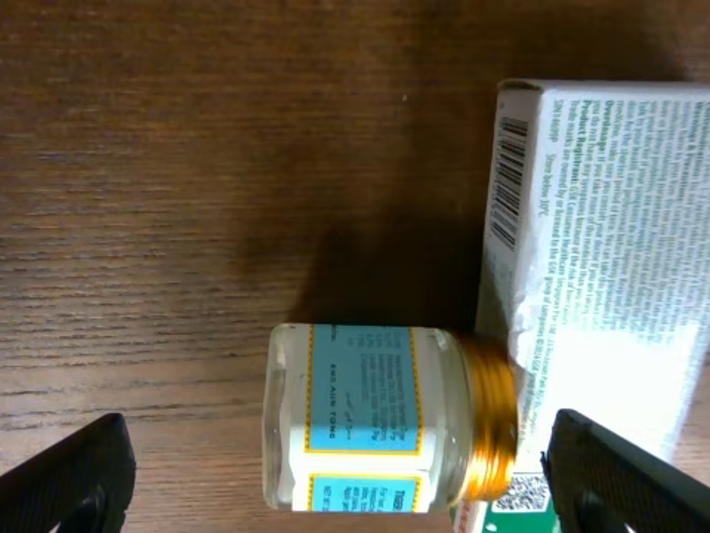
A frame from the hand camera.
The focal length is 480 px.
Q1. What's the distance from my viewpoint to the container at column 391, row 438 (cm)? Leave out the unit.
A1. 9.2

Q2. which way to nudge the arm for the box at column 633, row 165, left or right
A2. right

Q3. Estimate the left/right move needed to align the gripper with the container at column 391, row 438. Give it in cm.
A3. right: 1.0

